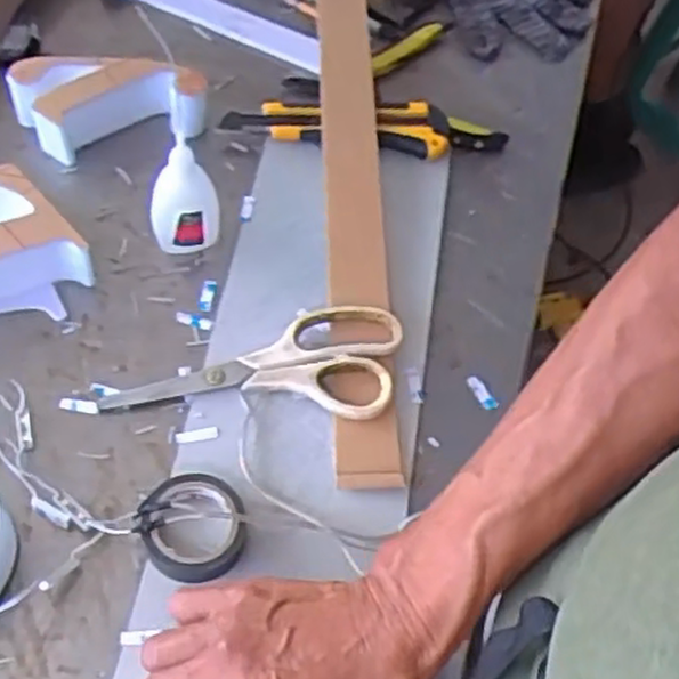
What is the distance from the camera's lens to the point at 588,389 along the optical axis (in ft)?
1.213

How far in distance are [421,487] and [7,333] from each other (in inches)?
11.09

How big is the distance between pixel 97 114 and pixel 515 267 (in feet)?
1.032

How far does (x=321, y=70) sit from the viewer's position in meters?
0.709

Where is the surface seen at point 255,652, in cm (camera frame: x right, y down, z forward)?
(-3.6, 13.4, 37.0)

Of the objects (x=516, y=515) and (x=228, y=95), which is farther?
(x=228, y=95)

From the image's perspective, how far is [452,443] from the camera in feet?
1.786

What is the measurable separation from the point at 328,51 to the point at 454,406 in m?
0.327

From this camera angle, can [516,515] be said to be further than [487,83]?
No

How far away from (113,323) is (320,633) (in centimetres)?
27.2

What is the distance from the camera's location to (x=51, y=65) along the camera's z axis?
62.1 cm

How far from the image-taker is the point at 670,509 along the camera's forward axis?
30.2cm

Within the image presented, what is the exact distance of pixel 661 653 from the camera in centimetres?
25.6

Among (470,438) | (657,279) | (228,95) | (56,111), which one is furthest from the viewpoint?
(228,95)

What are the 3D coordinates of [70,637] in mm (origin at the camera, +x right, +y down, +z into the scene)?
(-143, 159, 453)

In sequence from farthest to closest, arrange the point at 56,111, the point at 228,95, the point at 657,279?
the point at 228,95 > the point at 56,111 > the point at 657,279

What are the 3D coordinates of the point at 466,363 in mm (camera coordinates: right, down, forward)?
(82, 16, 581)

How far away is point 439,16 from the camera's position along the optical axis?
763mm

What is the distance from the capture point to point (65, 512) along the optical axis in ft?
1.578

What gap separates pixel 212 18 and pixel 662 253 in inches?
19.25

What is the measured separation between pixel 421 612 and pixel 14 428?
27.5 centimetres

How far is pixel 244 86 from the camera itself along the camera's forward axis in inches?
27.90
